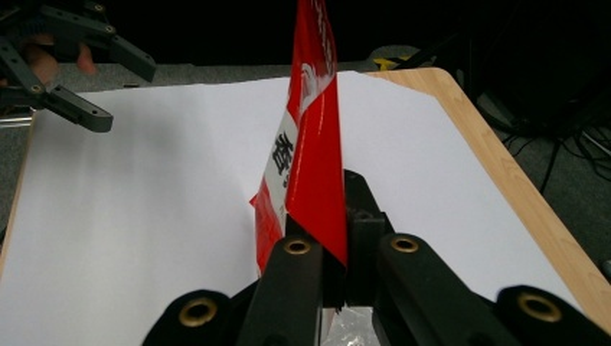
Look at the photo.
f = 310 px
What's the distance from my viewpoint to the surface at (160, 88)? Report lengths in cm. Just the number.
39.2
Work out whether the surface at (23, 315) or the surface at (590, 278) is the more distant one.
surface at (590, 278)
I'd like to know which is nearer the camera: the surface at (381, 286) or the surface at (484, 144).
surface at (381, 286)
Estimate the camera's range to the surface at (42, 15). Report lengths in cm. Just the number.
24.1
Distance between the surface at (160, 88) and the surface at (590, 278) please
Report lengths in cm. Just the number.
54.8
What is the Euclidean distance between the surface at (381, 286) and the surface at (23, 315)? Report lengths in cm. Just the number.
30.5
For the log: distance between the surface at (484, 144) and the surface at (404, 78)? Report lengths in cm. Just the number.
15.9
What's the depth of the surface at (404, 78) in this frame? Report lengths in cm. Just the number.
50.2
